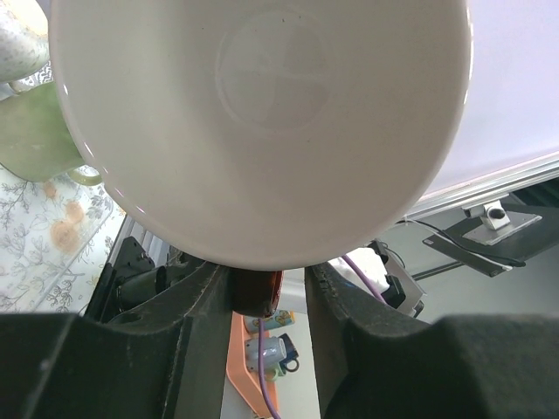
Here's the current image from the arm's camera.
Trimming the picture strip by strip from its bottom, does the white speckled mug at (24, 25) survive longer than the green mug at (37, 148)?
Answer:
yes
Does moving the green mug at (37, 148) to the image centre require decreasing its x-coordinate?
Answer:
no
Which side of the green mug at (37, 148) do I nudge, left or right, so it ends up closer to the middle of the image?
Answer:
left
